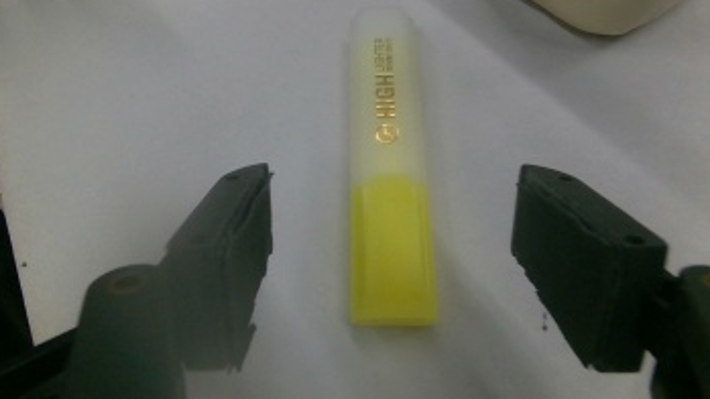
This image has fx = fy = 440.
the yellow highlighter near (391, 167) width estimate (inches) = 0.9
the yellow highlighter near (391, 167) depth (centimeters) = 13.6
